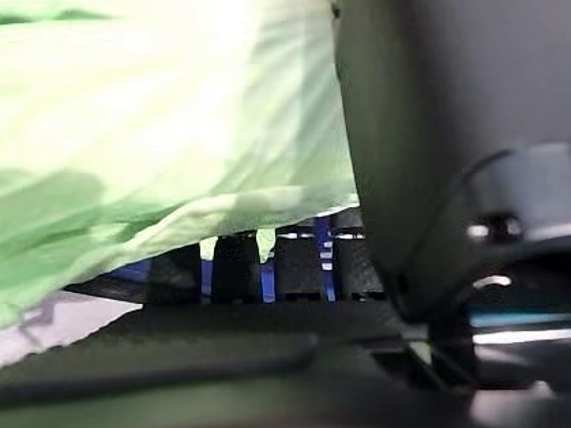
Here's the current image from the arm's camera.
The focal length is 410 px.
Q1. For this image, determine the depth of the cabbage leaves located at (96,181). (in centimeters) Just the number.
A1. 10.1

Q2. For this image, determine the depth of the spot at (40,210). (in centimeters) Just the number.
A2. 10.0

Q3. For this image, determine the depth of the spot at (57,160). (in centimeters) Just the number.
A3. 9.8

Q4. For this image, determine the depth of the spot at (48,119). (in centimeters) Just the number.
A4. 9.7

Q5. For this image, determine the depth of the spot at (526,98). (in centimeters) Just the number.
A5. 4.6

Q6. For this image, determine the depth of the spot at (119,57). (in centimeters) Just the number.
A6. 10.2

